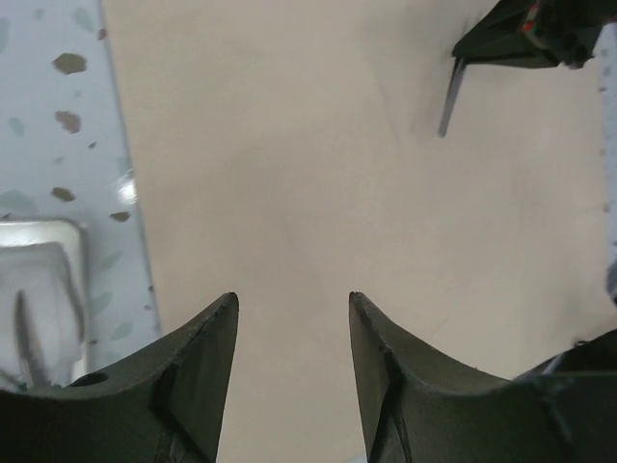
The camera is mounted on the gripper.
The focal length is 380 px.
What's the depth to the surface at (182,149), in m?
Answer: 0.284 m
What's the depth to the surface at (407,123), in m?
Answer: 0.378 m
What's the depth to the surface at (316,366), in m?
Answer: 0.341 m
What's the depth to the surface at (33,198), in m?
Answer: 0.246 m
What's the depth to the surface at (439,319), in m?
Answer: 0.407 m
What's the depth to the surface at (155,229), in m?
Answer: 0.277 m
